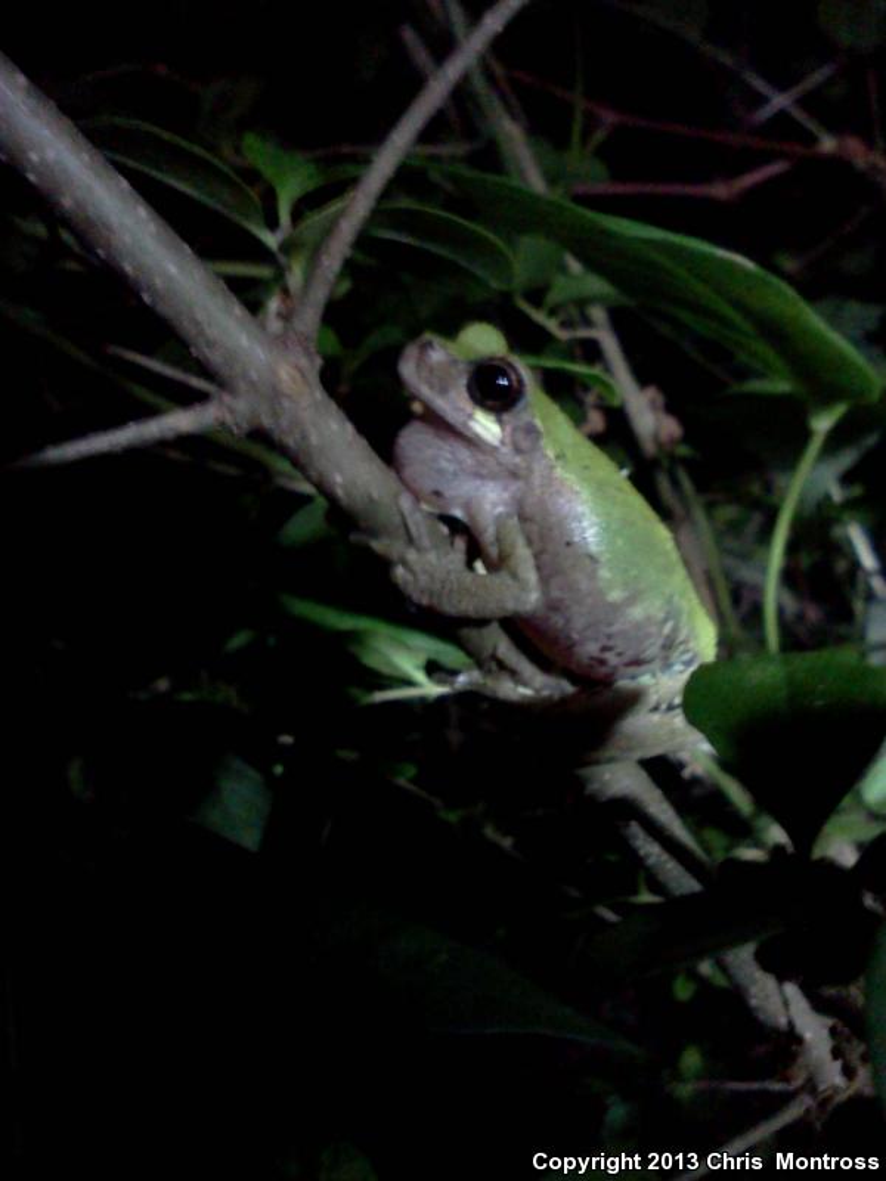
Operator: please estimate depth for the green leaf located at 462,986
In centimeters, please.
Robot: 10 cm
